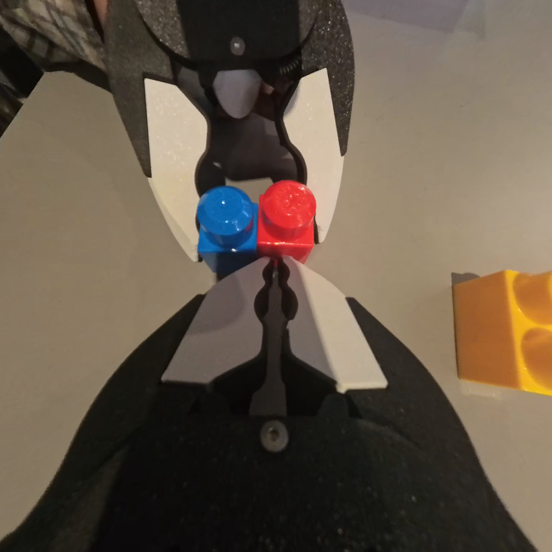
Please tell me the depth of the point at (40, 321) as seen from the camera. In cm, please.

Around 14.1 cm.

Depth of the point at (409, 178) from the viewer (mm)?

That's 191 mm.

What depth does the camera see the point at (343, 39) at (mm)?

It's about 105 mm away.

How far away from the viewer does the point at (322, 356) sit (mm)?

71 mm.

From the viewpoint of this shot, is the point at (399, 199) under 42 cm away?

yes

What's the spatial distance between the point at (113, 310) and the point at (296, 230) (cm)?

approx 12.6 cm

